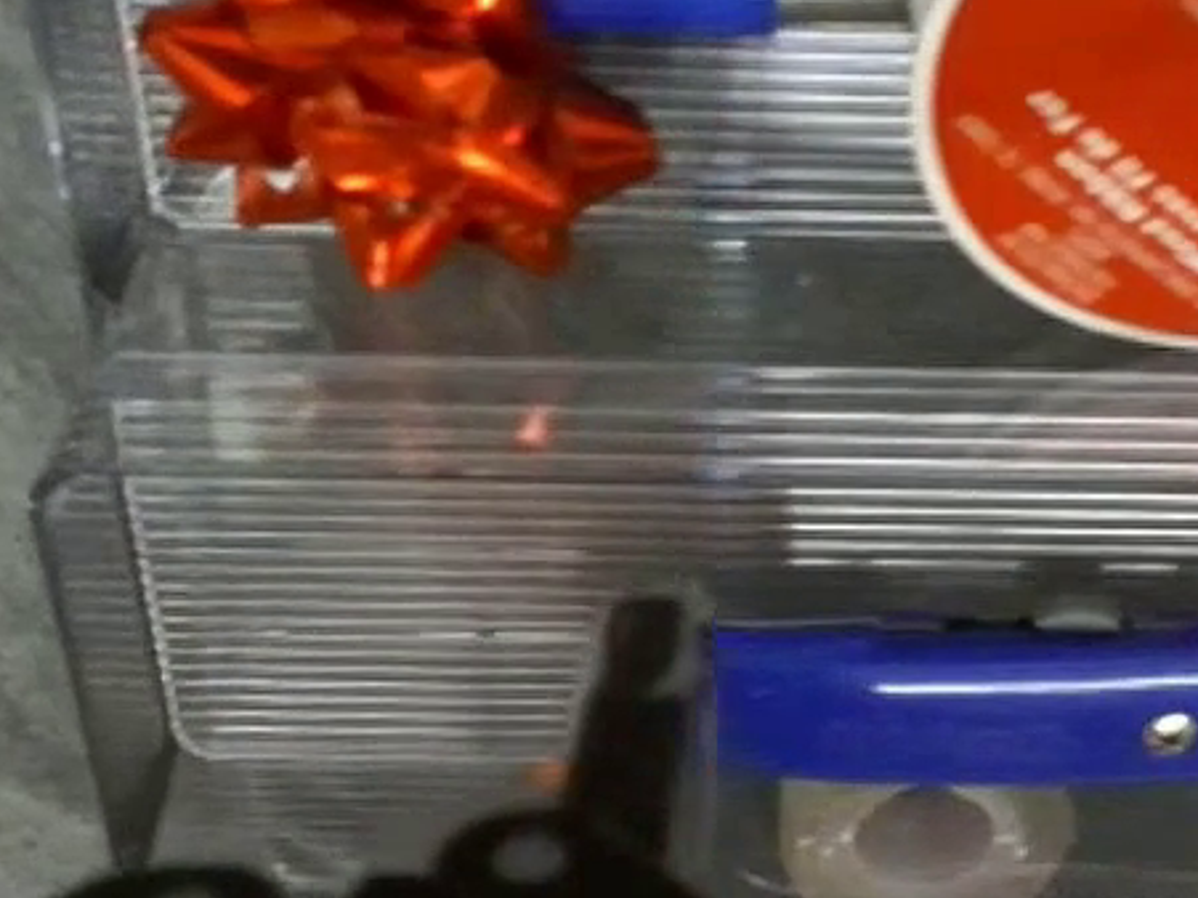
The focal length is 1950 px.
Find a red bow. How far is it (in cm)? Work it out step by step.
Pixel: (399, 96)
Endpoints: (179, 90), (633, 110)
Size in pixels = √((633 − 179)² + (110 − 90)²) = 454 px
True size ≈ 5.8 cm
Distance = focal length × true size / size in pixels = 1950 × 5.8 / 454 = 24.9 cm
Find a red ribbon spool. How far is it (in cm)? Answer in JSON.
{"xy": [1130, 46], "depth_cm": 23.0}
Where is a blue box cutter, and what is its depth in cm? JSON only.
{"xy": [1114, 694], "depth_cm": 28.9}
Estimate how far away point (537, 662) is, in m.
0.303
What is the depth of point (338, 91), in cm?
24.7
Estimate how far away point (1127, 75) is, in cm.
23.3
